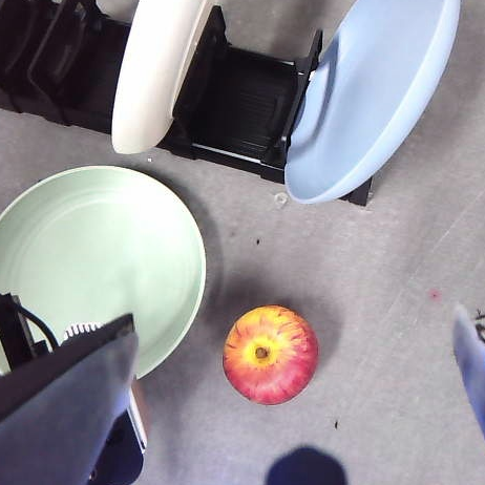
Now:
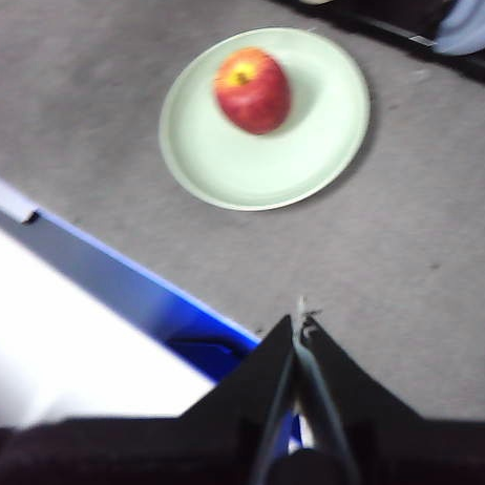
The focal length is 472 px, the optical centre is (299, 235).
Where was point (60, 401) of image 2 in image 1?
out of view
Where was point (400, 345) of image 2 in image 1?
out of view
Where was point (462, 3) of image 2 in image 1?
[307, 113]
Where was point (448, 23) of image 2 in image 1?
[297, 139]
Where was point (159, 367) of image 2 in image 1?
out of view
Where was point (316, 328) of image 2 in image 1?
on the gripper
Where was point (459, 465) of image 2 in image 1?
on the gripper
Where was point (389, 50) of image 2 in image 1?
[242, 173]
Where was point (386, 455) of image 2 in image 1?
on the gripper
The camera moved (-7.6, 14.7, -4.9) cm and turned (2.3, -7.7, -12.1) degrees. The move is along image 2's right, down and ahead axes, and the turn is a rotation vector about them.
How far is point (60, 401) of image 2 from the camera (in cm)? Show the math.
Match in image 1: out of view, so can't triangulate
Depth ≈ 40.9 cm
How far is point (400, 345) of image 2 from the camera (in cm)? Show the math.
Match in image 1: out of view, so can't triangulate
Depth ≈ 39.6 cm
